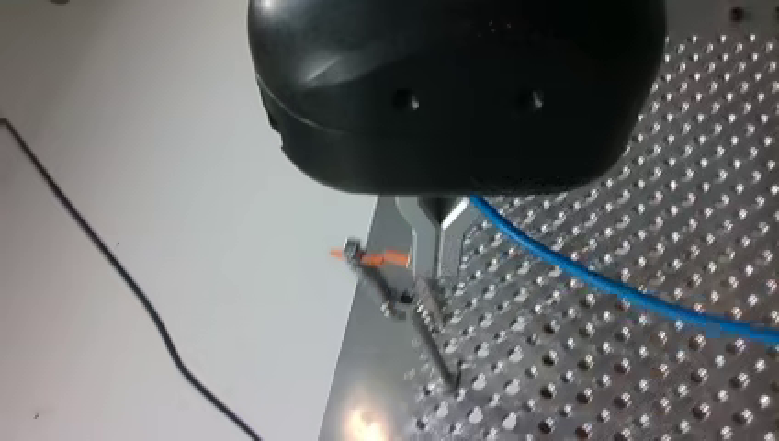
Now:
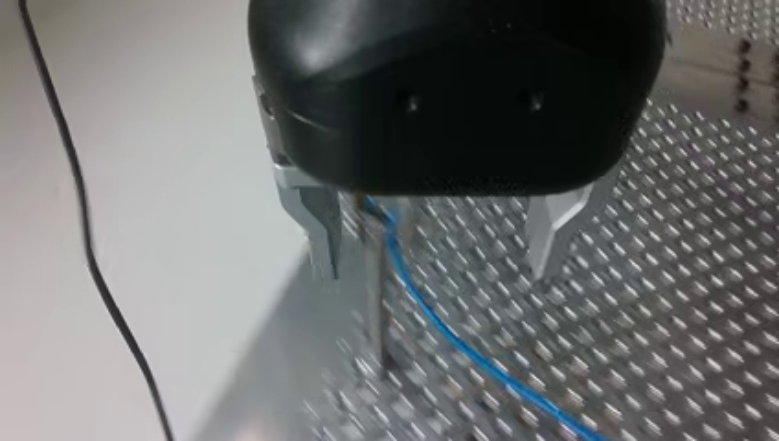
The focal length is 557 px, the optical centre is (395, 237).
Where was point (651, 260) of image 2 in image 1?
[675, 210]
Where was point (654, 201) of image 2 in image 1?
[666, 146]
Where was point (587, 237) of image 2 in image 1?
[608, 206]
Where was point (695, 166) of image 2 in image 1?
[699, 94]
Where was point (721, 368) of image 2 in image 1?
[764, 303]
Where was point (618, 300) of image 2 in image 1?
[652, 262]
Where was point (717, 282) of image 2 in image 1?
[745, 214]
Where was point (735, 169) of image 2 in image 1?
[741, 85]
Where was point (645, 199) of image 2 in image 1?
[656, 147]
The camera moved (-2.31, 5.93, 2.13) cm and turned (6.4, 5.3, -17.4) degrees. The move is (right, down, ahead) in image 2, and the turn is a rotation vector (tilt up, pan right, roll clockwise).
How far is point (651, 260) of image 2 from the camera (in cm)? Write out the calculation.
In image 1: (675, 210)
Lens distortion: small
Without the rotation = (675, 210) rotated by (-6.4, -5.3, 17.4) degrees = (602, 346)
Disparity in y = 346 − 260 = 86 px
Pixels from centre = 346 − 237 = 109 px
Depth = (focal length × move down − pixels from centre × move ahead) / disparity = (557 × 5.93 − 109 × 2.13) / 86 = (3303.01 − 232.17) / 86 = 3070.84 / 86 = 35.7 cm
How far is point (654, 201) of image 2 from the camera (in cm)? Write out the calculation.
In image 1: (666, 146)
Lens distortion: small
Without the rotation = (666, 146) rotated by (-6.4, -5.3, 17.4) degrees = (609, 284)
Disparity in y = 284 − 201 = 83 px
Pixels from centre = 284 − 237 = 47 px
Depth = (focal length × move down − pixels from centre × move ahead) / disparity = (557 × 5.93 − 47 × 2.13) / 83 = (3303.01 − 100.11) / 83 = 3202.9 / 83 = 38.6 cm
